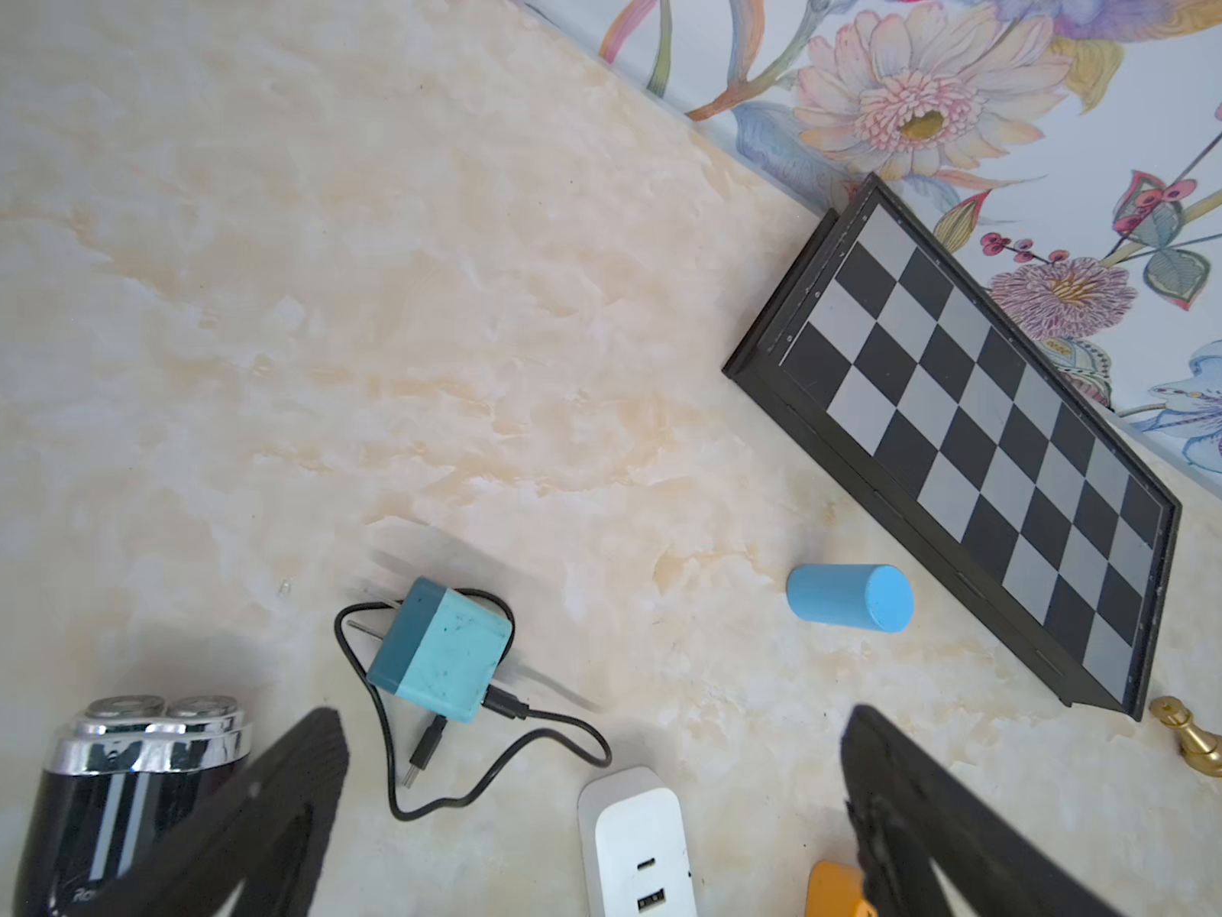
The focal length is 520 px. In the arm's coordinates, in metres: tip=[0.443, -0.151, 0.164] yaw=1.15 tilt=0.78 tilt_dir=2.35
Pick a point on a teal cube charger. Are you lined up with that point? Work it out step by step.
Teal cube charger: pixel (441, 658)
Going straight down, the gripper lands at: (495, 655)
Offset right in the image: about -0.021 m
Offset up in the image: about 0.000 m
Image right, in the arm's axes = (cos(yaw), sin(yaw)) = (cos(1.15), sin(1.15)) = (0.408, 0.913)
Image up, in the arm's axes = (-sin(yaw), cos(yaw)) = (-0.913, 0.408)
Move = offset right * image right + offset up * image up = -0.021 * (0.408, 0.913) + 0.000 * (-0.913, 0.408) = (-0.009, -0.019) m
Goal = tip + move = (0.443, -0.151) + (-0.009, -0.019) = (0.434, -0.170) m
Distance to move = sqrt((-0.009)^2 + (-0.019)^2) = 0.021 m
Lined up (within 0.02 m)? 0.021 >= 0.02, so no
